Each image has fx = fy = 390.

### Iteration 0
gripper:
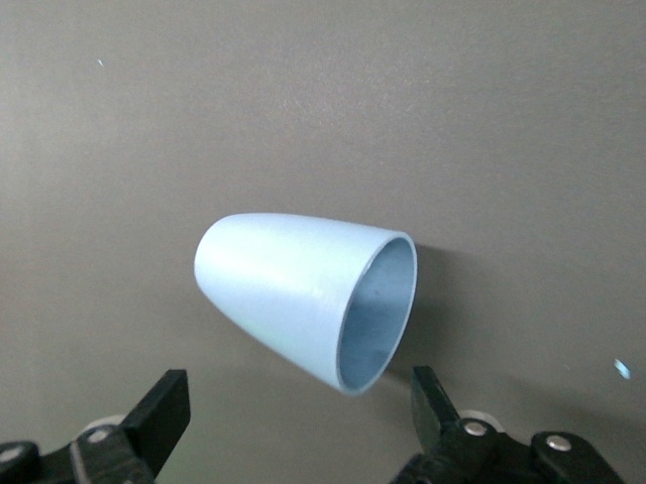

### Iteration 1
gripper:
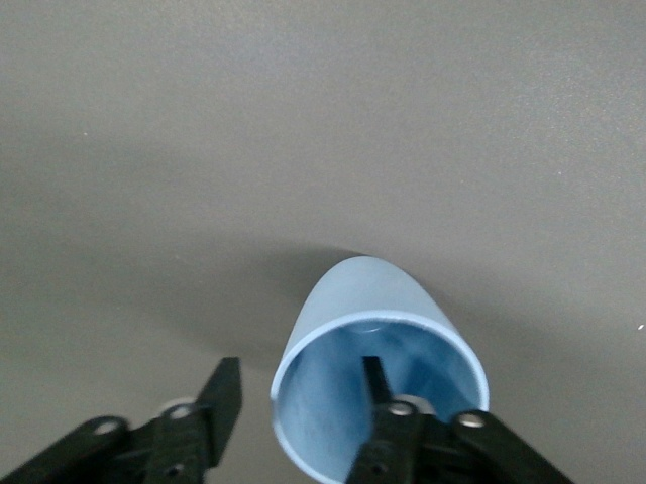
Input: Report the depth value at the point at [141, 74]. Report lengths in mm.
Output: The depth is 210 mm.
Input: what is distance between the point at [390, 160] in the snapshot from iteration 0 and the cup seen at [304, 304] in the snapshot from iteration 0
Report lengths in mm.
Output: Roughly 103 mm in a straight line.
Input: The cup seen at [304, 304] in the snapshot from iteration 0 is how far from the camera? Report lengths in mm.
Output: 150 mm from the camera.
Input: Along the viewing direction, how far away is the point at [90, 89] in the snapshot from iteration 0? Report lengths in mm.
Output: The camera is 338 mm from the point at [90, 89] in the snapshot from iteration 0.
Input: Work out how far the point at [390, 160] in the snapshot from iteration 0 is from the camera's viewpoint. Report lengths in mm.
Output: That's 213 mm.
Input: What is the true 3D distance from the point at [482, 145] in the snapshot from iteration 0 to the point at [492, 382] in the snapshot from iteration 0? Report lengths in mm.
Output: Best guess: 118 mm.
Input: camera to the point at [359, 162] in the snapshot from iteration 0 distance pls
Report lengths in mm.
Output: I'd say 222 mm.
